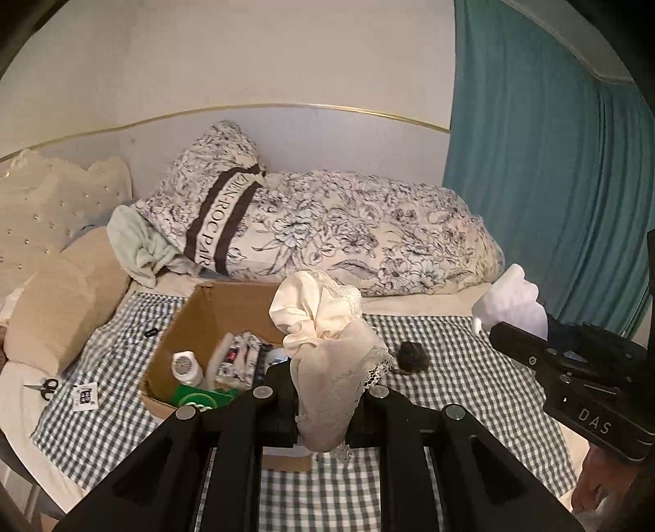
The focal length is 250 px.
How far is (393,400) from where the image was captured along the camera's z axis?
7.4 cm

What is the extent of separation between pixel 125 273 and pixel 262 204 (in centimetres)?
46.9

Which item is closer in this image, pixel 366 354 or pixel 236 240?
pixel 366 354

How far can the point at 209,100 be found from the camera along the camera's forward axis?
104.0 centimetres

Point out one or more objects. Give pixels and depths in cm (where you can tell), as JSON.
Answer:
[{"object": "floral duvet", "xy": [348, 233], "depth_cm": 67.3}, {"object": "white bottle", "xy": [186, 364], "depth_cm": 31.5}, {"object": "small tag", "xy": [86, 395]}, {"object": "cream lace-edged cloth", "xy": [328, 348]}, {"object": "teal curtain", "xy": [553, 164]}, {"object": "cardboard box", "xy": [213, 315], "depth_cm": 47.4}]

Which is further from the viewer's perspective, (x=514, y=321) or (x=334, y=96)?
(x=334, y=96)

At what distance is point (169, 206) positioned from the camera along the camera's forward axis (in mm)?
636

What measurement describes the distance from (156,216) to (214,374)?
1.622ft

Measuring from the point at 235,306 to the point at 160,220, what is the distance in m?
0.395

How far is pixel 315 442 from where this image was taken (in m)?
0.068

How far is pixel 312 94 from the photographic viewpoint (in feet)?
3.358

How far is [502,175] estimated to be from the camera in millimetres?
1152

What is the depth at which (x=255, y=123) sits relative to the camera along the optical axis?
1.110 meters

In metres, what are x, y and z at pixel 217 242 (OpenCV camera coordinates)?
(-0.255, -0.097, 0.600)

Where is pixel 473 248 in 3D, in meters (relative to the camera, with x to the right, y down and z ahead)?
(0.537, -0.112, 0.745)

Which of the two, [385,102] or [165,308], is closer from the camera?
[165,308]

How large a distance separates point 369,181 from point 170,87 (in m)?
1.338

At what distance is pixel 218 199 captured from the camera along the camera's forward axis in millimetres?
612
